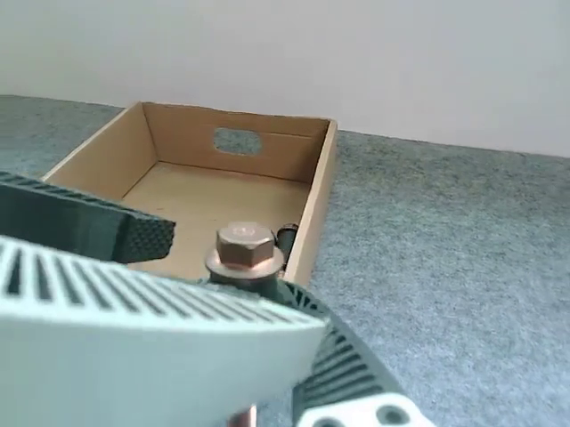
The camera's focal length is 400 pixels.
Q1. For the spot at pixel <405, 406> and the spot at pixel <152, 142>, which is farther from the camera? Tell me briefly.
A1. The spot at pixel <152, 142> is more distant.

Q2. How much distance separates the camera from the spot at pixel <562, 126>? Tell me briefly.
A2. 14.3 in from the camera.

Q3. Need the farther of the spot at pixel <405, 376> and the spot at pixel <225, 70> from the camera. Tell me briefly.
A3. The spot at pixel <225, 70> is the farther one.

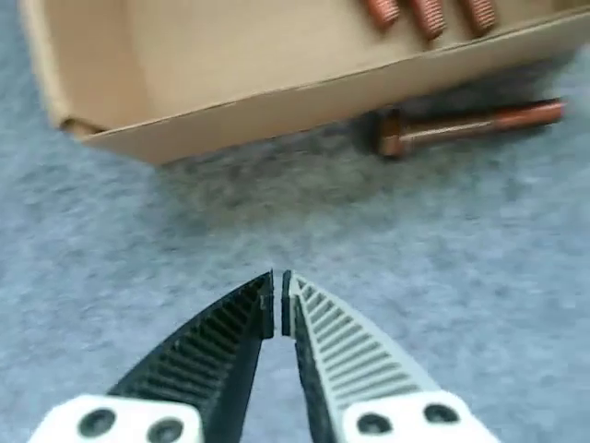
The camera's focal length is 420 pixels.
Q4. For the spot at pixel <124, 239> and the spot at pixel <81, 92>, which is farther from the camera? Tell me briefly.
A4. The spot at pixel <124, 239> is more distant.

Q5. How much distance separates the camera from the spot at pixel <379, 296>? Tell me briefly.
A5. 6.6 in from the camera.

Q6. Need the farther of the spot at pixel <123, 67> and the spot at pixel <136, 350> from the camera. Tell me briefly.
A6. The spot at pixel <136, 350> is the farther one.

